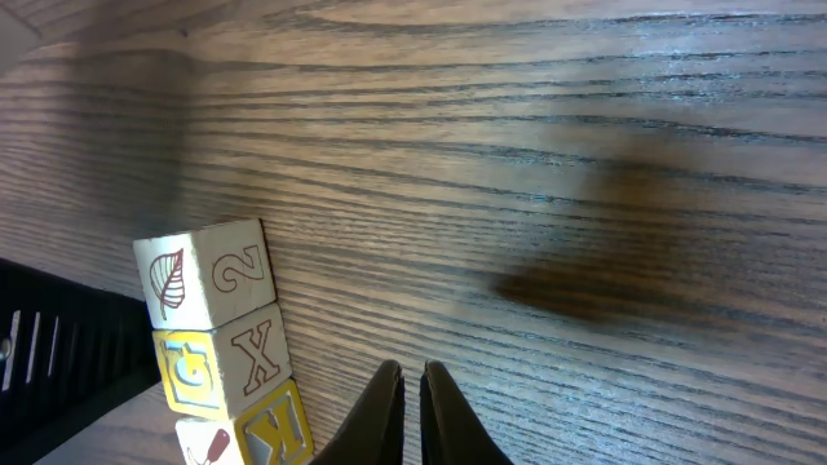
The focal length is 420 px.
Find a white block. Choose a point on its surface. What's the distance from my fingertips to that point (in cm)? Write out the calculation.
Where the fingertips would meet: pixel (409, 384), depth ≈ 9.5 cm
White block: pixel (202, 265), depth ≈ 12.5 cm
Ahead = object depth - fingertip depth = 12.5 - 9.5 = 3.0 cm
Right of the fingertips ≈ -6.2 cm
Down from the fingertips ≈ -2.4 cm
Distance = √(ahead² + right² + down²) = √(3.0² + (-6.2)² + (-2.4)²) = 7.3 cm
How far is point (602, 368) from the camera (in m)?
0.108
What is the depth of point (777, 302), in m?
0.089
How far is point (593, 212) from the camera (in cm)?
10.2
